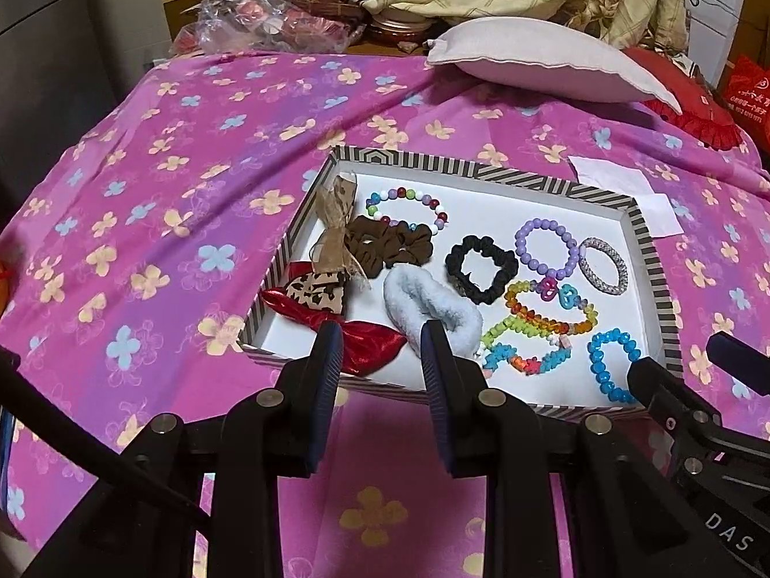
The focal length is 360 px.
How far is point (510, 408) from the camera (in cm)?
7.3
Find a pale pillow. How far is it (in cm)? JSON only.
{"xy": [513, 51], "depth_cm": 41.7}
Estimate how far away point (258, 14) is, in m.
0.73
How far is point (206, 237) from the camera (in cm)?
32.4
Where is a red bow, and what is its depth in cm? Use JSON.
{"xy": [371, 345], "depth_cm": 23.7}
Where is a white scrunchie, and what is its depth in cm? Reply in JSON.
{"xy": [413, 296], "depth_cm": 23.7}
